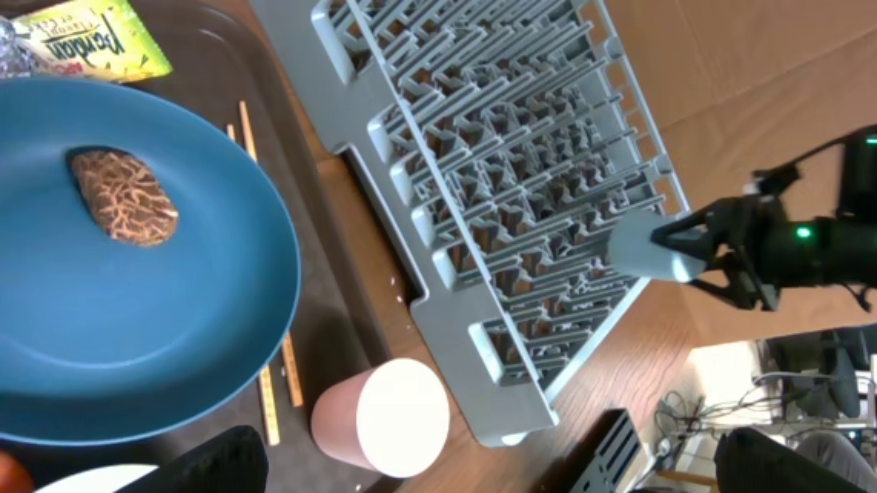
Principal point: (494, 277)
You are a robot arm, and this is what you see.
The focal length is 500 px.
Provide the 3D position vector of the yellow-green wrapper in the camera's frame, axes x right, y up, z backward, in meters.
Answer: (-0.264, 0.155, -0.319)
